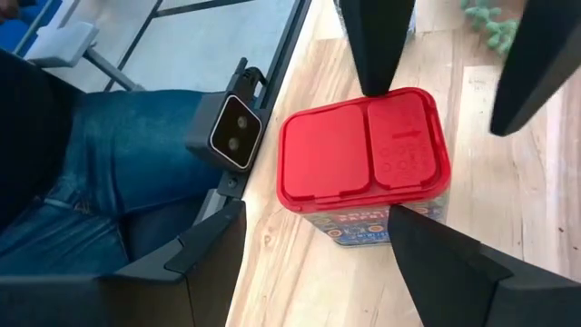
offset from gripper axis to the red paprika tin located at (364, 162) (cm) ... right: 1.6 / up: 1.8
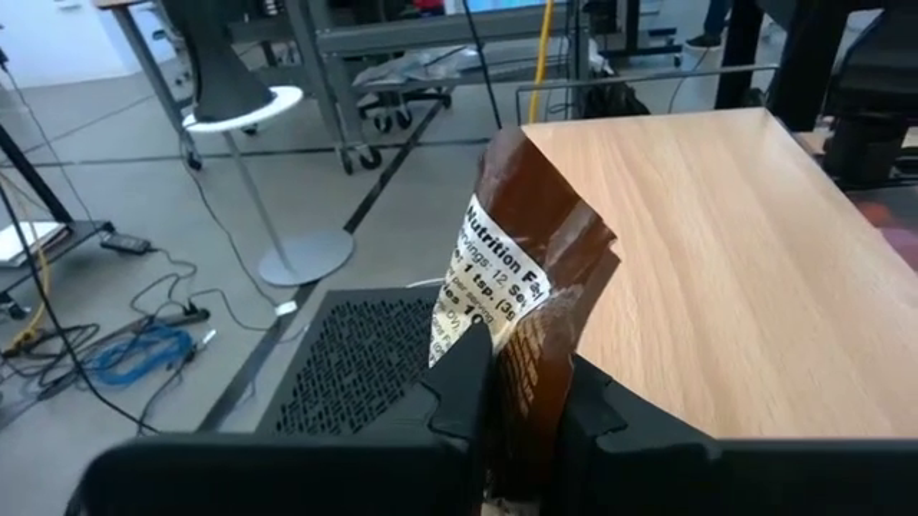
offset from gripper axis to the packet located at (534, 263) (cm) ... right: 0.4 / up: 2.3
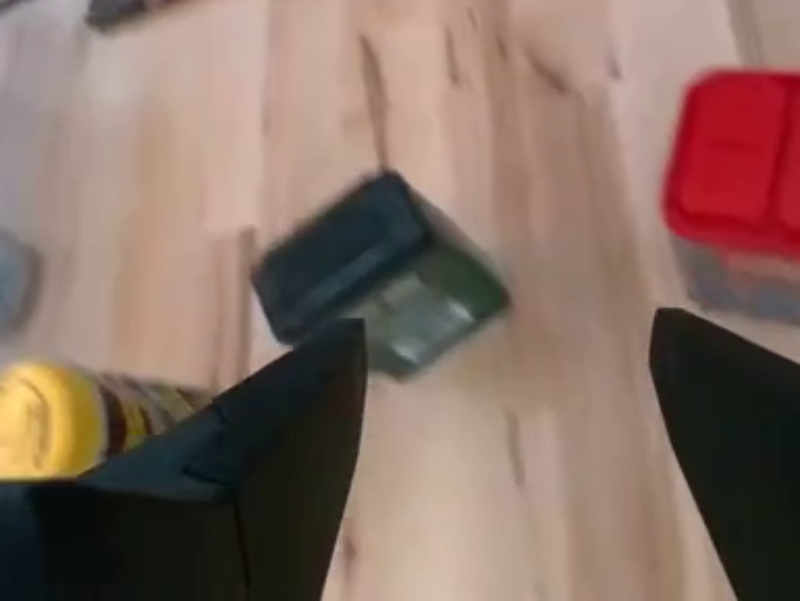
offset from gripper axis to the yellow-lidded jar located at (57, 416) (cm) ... left: 11.9 / down: 5.5
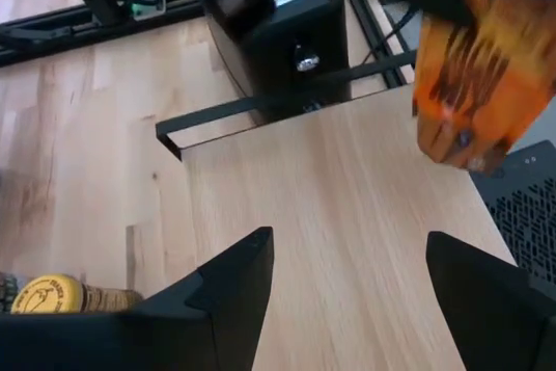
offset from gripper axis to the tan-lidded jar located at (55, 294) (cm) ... left: 21.9 / down: 11.5
